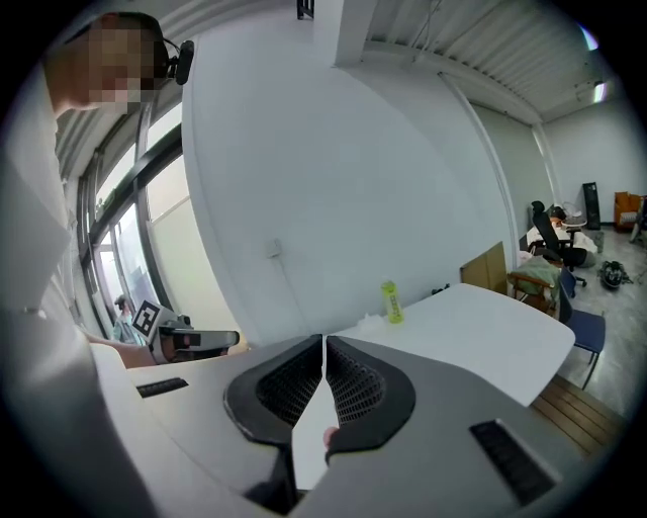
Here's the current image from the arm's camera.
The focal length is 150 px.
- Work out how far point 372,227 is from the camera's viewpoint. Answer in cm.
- 75.5 cm
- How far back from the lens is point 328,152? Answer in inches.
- 27.7 in
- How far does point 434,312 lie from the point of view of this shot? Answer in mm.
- 533 mm
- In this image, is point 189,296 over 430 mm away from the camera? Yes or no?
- Yes
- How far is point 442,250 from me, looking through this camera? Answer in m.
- 0.791 m
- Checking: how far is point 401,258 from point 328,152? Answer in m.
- 0.689 m
